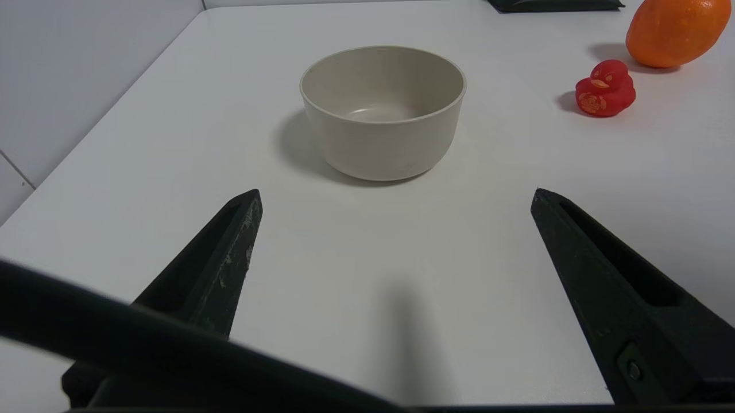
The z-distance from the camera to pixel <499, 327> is 185 mm.
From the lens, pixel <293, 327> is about 188 mm away.
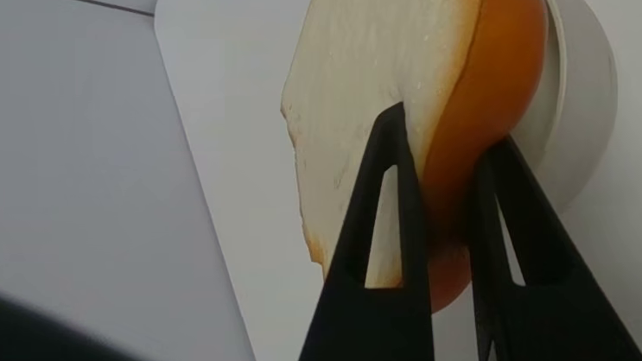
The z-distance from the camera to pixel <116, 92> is 470 mm.
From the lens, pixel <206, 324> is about 390 mm away.
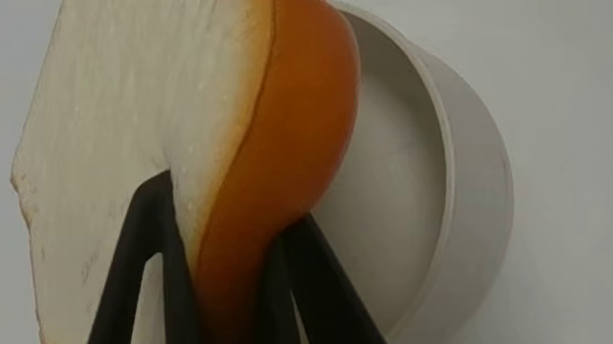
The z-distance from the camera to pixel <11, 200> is 393 mm.
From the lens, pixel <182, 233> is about 101 mm away.
